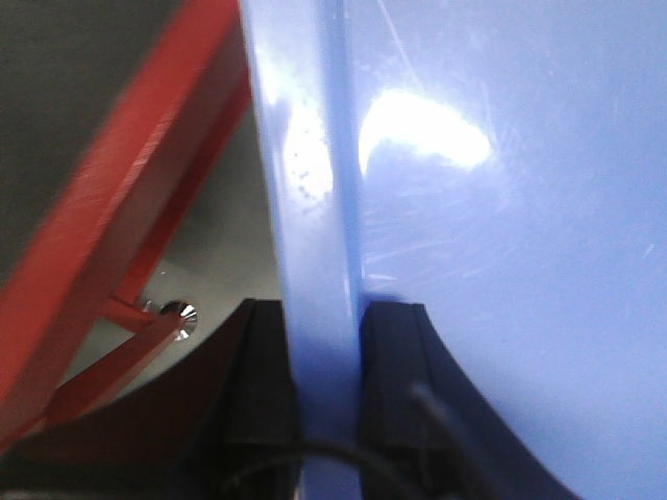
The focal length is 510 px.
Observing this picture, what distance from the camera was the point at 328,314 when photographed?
9.8 cm

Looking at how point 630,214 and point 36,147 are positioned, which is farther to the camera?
point 36,147

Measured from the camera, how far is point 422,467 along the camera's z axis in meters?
0.072

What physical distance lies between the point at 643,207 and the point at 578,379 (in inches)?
1.74

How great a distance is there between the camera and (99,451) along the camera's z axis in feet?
0.205

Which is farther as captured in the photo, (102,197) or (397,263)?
(102,197)

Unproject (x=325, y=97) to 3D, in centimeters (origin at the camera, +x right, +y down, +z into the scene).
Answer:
(0.1, -2.3, 9.3)

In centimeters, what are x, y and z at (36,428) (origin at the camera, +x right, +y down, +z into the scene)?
(-17.0, 12.1, 31.0)

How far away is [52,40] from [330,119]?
10.98 inches

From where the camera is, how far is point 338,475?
0.360 ft

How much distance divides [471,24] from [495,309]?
0.065 m

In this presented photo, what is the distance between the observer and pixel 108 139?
0.275 metres

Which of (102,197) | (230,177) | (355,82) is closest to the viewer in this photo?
(355,82)

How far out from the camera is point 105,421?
70 mm

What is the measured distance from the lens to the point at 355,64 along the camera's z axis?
10.8 centimetres

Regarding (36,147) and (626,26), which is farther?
(36,147)

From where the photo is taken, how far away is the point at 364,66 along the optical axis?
108 millimetres

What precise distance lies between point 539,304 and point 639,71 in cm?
5.7

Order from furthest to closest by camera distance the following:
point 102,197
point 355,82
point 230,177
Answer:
1. point 230,177
2. point 102,197
3. point 355,82

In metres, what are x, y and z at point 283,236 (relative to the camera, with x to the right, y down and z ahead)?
(-0.007, 0.002, 0.098)

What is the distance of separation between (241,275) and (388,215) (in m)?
0.963

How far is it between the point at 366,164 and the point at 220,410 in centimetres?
6.1

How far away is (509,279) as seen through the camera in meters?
0.121
